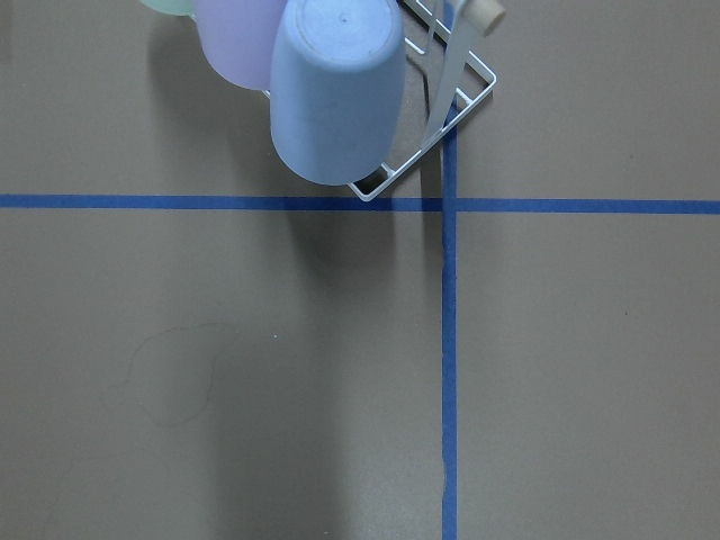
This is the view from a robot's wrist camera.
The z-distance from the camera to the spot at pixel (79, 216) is 38.6 centimeters.
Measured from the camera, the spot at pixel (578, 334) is 37.1 centimeters away.
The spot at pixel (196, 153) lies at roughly 38.9 centimeters from the camera.
